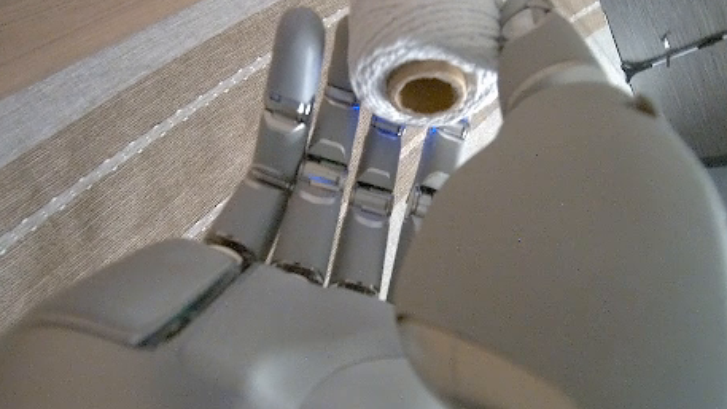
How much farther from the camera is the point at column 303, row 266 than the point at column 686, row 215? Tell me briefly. That's about 5.3cm.
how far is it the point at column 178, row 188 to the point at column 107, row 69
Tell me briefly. Roughly 13.4cm.
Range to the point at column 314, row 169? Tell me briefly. Maybe 11.3cm.
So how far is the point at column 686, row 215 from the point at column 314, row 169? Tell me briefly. They're about 9.0cm apart.
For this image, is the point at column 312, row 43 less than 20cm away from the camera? yes
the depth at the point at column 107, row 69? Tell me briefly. About 38.7cm from the camera.
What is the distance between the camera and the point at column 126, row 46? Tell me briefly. The camera is 39.5cm from the point at column 126, row 46.
